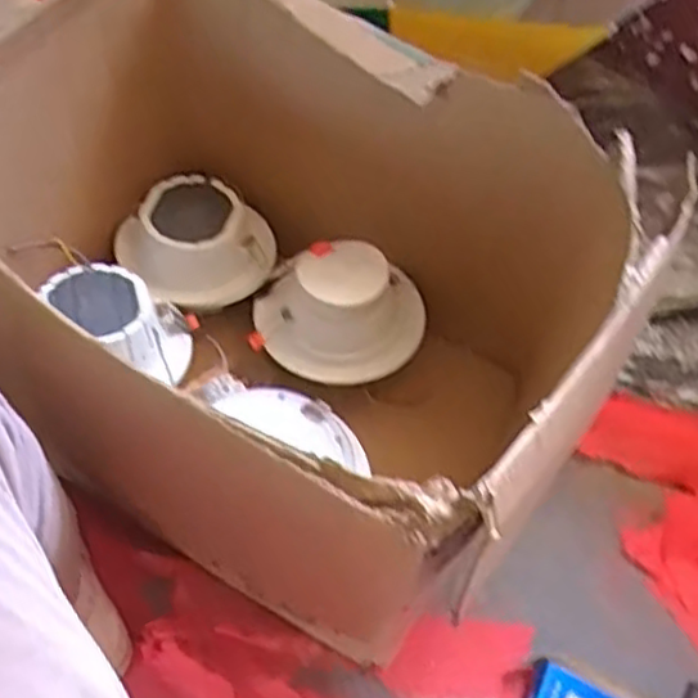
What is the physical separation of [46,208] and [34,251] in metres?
0.045

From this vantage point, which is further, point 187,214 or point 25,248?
point 187,214

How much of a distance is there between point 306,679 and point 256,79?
60.3cm

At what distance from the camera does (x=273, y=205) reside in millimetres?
1015

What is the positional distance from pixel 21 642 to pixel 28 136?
53.4cm

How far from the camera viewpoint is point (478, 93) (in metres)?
0.789

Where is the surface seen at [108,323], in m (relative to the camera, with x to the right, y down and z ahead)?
(-0.243, -0.026, 0.841)

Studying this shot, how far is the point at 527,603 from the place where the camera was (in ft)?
2.878

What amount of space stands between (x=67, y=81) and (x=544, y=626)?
27.84 inches

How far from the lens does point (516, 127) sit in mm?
792

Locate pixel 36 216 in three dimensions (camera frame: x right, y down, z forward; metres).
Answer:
(-0.312, -0.132, 0.832)

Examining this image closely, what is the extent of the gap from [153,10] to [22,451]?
1.602 ft

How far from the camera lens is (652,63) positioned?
1345 mm

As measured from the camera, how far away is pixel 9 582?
1.210 feet

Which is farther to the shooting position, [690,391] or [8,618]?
[690,391]

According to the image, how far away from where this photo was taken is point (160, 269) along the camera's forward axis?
3.263 ft

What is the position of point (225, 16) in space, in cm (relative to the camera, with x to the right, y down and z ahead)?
(-12.0, -32.2, 82.2)

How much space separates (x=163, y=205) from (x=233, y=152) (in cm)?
9.9

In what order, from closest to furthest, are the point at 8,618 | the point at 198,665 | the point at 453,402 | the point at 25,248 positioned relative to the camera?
the point at 8,618 < the point at 198,665 < the point at 25,248 < the point at 453,402

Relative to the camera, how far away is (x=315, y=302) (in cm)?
87.9

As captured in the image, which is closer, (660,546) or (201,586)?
(201,586)

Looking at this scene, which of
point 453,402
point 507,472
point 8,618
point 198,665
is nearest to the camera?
point 8,618

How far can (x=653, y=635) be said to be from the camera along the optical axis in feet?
2.854
